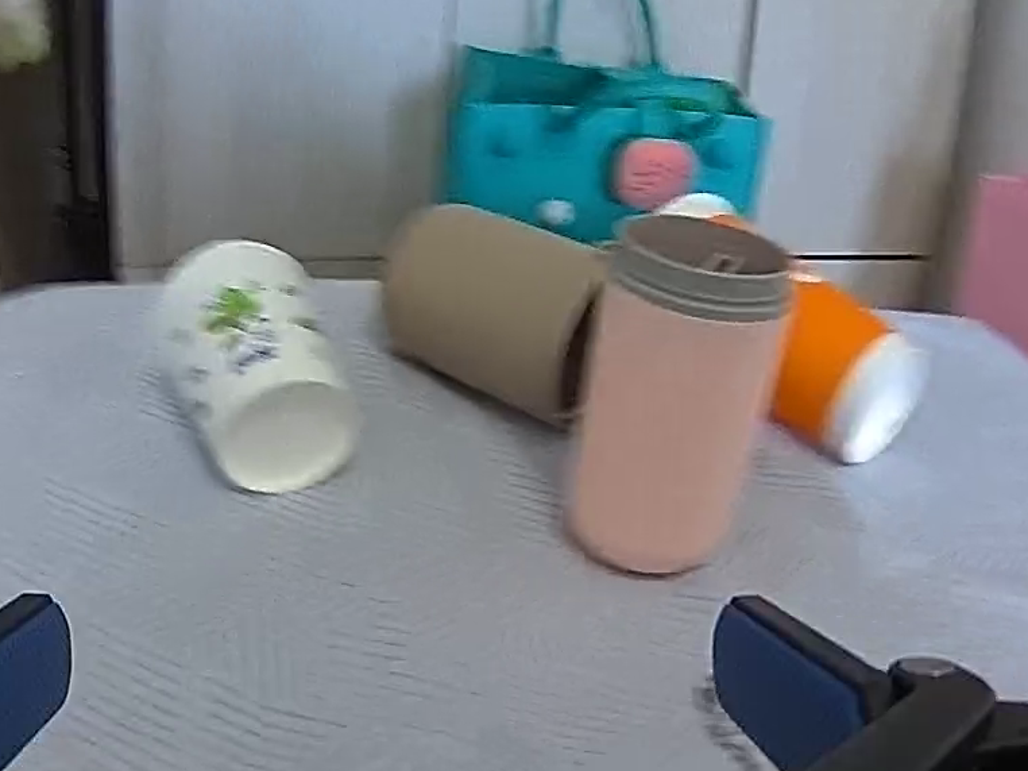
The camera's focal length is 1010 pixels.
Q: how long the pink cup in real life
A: Judging from the image, the pink cup is about 0.121m long.
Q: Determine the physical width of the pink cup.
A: The physical width of the pink cup comes out to 0.060m.
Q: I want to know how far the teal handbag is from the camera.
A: The estimated depth of the teal handbag from the camera is 0.853m.
